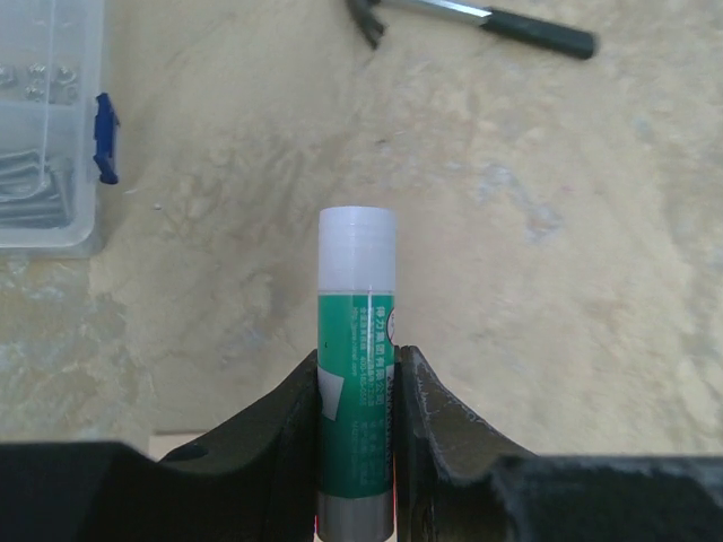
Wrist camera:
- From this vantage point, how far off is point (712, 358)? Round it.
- Point (712, 358) sits about 28 cm away.
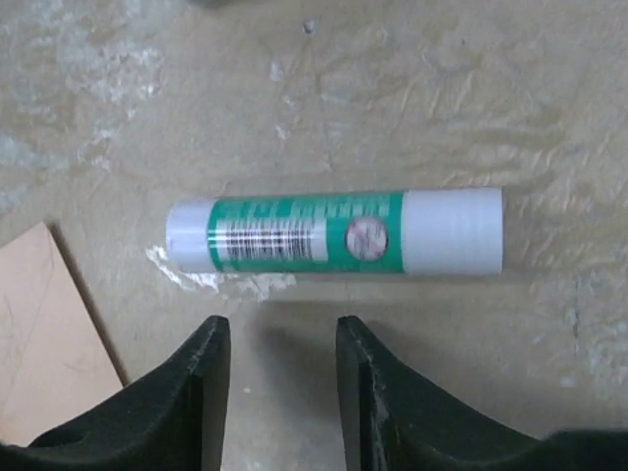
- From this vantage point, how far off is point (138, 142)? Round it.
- Point (138, 142) sits about 17 cm away.
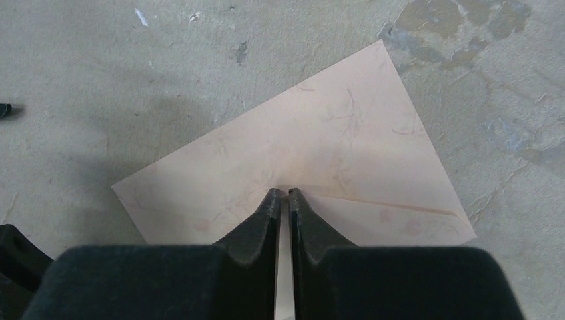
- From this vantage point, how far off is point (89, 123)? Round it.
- Point (89, 123) sits about 15 cm away.
